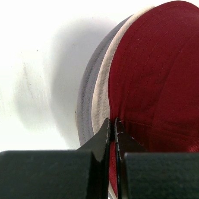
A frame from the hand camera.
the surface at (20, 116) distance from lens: 22.6 cm.
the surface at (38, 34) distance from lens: 23.9 cm.
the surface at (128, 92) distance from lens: 13.9 cm.
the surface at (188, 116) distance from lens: 10.9 cm.
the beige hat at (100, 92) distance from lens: 15.0 cm.
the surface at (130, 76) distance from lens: 14.0 cm.
